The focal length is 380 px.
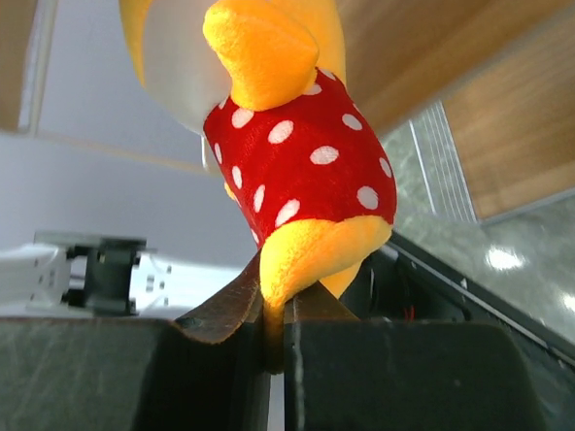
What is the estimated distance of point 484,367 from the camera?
0.102 feet

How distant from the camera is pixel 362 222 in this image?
10.3cm

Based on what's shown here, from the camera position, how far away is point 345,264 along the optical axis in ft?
0.337

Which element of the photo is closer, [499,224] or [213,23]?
[213,23]

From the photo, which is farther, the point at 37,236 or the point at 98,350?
the point at 37,236

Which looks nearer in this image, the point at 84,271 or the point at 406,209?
the point at 84,271

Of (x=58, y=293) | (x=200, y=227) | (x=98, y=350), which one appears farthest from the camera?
(x=200, y=227)

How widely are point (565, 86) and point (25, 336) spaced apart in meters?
0.432

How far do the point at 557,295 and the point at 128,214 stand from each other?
55.9 centimetres

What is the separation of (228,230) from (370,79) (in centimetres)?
51.2

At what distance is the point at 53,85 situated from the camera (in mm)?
474

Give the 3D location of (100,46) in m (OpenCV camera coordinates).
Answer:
(-0.236, -0.214, 0.477)

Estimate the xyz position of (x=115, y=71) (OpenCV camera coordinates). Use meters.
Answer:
(-0.226, -0.189, 0.497)

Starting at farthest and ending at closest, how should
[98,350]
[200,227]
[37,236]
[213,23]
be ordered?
[200,227] > [37,236] > [213,23] > [98,350]

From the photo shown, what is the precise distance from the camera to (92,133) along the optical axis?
1.700ft

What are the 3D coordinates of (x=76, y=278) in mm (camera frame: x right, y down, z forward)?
(-233, 69, 426)

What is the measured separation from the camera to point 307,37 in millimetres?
111

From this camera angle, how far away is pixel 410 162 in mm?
493

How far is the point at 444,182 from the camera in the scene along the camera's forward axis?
44.8 cm

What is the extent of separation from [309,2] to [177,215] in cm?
55.1

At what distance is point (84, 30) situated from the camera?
463 millimetres

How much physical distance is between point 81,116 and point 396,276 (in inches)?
17.95

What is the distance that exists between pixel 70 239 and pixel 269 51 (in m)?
0.410
